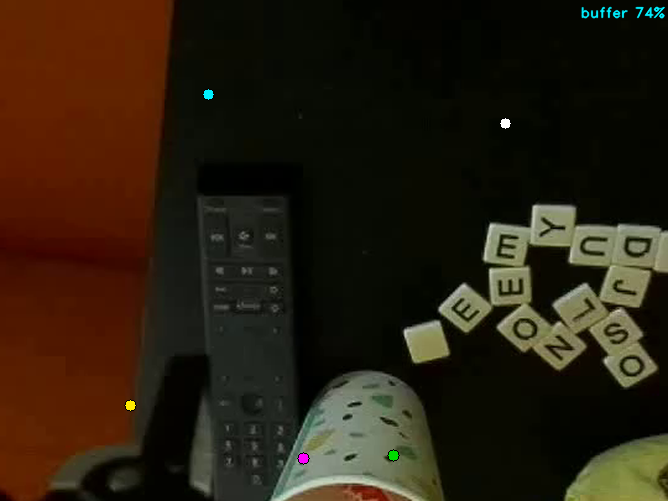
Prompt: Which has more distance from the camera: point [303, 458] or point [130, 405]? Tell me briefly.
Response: Point [130, 405] is further away.

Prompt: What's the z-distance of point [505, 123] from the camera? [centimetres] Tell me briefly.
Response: Its depth is about 40.2 centimeters.

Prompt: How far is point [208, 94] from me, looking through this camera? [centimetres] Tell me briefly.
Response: Close to 40.9 centimeters.

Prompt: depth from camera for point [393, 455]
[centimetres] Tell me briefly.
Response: Around 37.2 centimeters.

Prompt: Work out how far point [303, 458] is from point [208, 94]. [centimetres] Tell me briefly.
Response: That's roughly 16.7 centimeters.

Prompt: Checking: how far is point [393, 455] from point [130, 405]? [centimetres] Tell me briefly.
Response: Roughly 44.3 centimeters.

